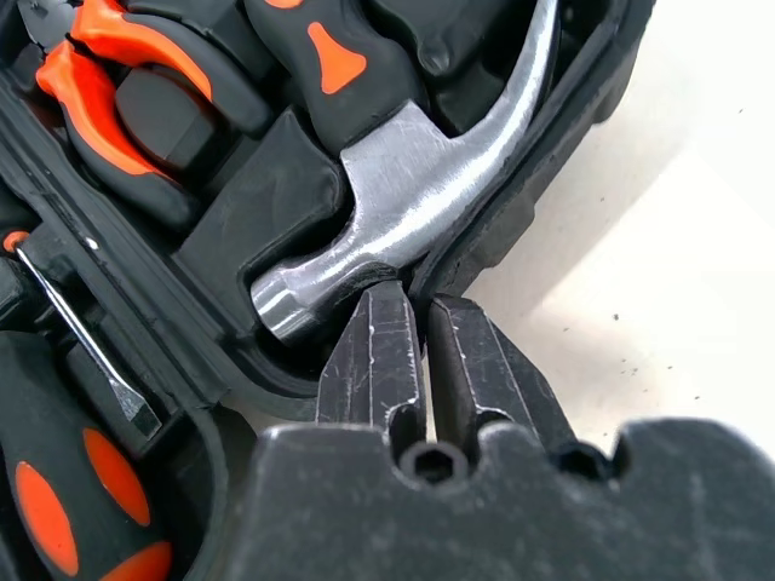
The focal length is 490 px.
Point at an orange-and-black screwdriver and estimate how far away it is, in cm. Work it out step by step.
Location: (356, 78)
Opposite edges: (293, 77), (373, 30)
Apparent size = √((373 − 293)² + (77 − 30)²) = 93 px
Physical size ≈ 2.4 cm
Distance = focal length × physical size ÷ apparent size = 490 × 2.4 ÷ 93 = 12.6 cm
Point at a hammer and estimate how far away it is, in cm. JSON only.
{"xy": [415, 178], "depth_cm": 10.9}
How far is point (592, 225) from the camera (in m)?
0.136
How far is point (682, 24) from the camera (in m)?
0.146
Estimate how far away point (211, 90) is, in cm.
14.6
